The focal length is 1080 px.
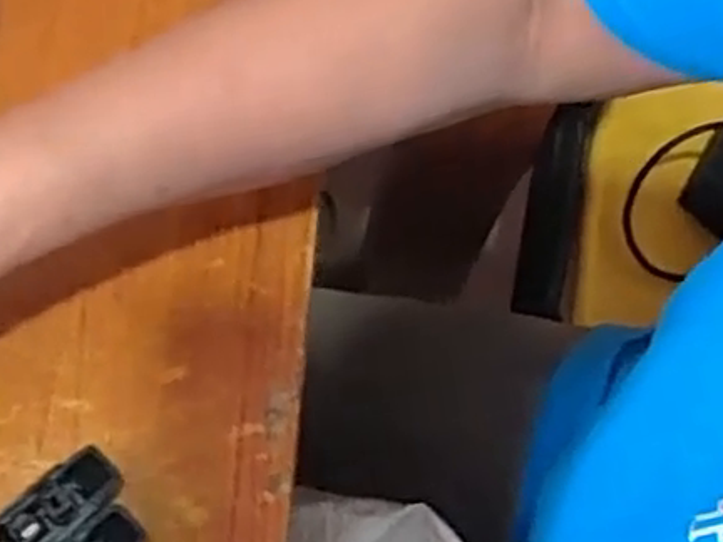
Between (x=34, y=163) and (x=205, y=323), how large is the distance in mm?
115

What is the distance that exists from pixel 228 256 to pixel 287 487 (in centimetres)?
10.0

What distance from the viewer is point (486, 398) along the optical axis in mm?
542

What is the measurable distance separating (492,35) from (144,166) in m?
0.13

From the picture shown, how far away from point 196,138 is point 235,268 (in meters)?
0.10

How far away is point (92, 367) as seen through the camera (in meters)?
0.41

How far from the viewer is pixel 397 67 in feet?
1.22

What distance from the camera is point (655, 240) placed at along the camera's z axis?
2.918 feet

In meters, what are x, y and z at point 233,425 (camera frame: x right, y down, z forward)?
(-0.050, 0.060, 0.411)

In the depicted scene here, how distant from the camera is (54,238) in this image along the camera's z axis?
0.34m

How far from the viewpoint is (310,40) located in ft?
1.20

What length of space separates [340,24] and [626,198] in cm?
48.5

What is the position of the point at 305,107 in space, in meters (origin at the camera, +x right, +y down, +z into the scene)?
(-0.020, -0.056, 0.367)

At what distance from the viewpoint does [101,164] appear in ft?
1.12

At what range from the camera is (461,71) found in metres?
0.38

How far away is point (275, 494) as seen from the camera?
40.2 centimetres

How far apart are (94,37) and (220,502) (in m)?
0.23

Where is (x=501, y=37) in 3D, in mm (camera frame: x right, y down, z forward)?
(46, -79, 375)
